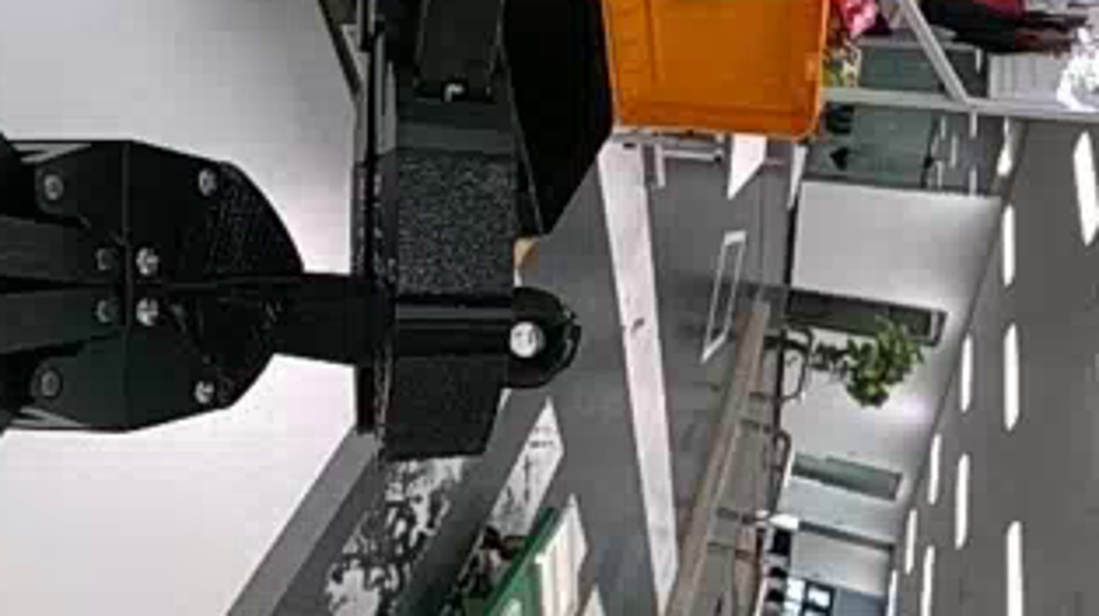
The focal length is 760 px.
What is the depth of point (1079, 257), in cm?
623.9
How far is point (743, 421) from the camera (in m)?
8.127
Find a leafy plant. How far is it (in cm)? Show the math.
Location: (876, 362)
Edges: (844, 382), (894, 324)
Size in pixels = √((894 − 844)² + (382 − 324)²) = 77 px
Actual size ≈ 84.3 cm
Distance from the camera = focal length × actual size / size in pixels = 760 × 84.3 / 77 = 832.1 cm
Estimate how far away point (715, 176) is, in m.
5.676
